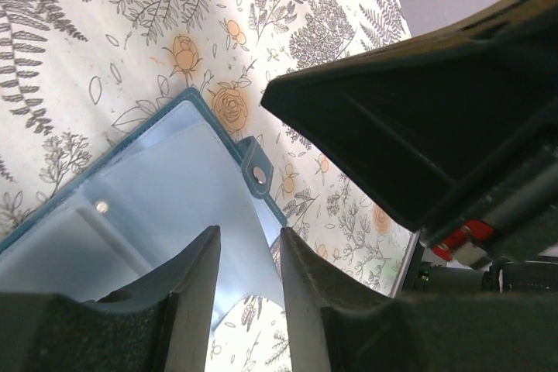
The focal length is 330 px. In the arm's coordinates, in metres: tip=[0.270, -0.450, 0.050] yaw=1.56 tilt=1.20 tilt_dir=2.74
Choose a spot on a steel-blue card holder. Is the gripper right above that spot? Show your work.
Steel-blue card holder: at (117, 222)
Where the gripper would land: (198, 233)
Error right in the image: about -0.044 m
Error up in the image: about 0.004 m
Image right, in the arm's axes = (cos(yaw), sin(yaw)) = (cos(1.56), sin(1.56)) = (0.011, 1.000)
Image up, in the arm's axes = (-sin(yaw), cos(yaw)) = (-1.000, 0.011)
Move = error right * image right + error up * image up = -0.044 * (0.011, 1.000) + 0.004 * (-1.000, 0.011) = (-0.004, -0.044) m
Goal = tip + move = (0.270, -0.450) + (-0.004, -0.044) = (0.266, -0.494) m
Length of the move = sqrt((-0.004)^2 + (-0.044)^2) = 0.044 m
Lined up (within 0.02 m)? 0.044 >= 0.02, so no
